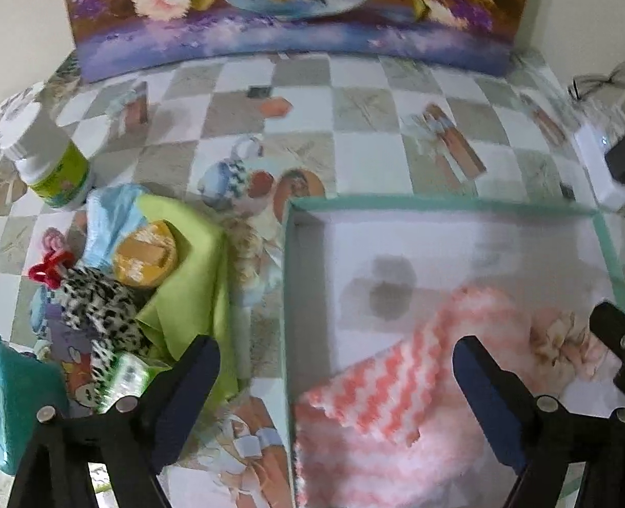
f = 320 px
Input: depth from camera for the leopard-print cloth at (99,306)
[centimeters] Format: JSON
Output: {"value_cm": 15.7}
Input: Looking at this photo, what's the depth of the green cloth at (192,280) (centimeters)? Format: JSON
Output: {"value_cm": 19.2}
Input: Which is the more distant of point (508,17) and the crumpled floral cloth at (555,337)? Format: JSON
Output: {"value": "point (508,17)"}
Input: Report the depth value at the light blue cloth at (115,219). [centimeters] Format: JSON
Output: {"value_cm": 21.3}
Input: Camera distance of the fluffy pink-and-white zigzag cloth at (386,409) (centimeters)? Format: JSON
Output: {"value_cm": 16.2}
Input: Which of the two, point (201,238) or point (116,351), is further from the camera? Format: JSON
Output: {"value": "point (201,238)"}
